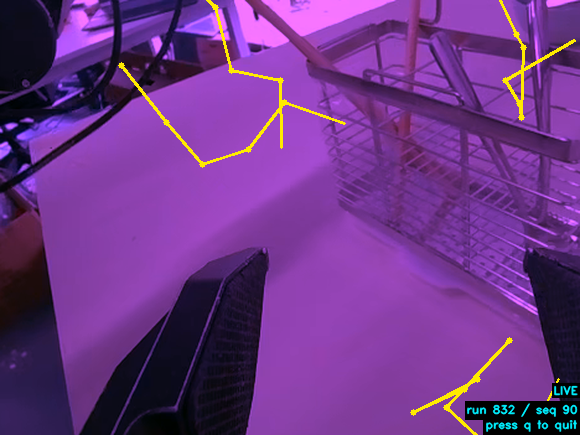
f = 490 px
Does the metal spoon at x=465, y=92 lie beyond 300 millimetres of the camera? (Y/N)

N.

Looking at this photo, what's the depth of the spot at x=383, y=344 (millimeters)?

Somewhere near 301 millimetres.

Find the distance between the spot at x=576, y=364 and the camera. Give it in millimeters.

Roughly 77 millimetres.

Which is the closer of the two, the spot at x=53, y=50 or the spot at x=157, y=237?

The nearer one is the spot at x=53, y=50.

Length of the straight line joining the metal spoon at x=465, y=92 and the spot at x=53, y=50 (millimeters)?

About 228 millimetres.

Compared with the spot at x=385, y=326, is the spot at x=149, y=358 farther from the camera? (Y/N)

N.

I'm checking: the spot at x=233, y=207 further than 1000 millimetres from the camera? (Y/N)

N.

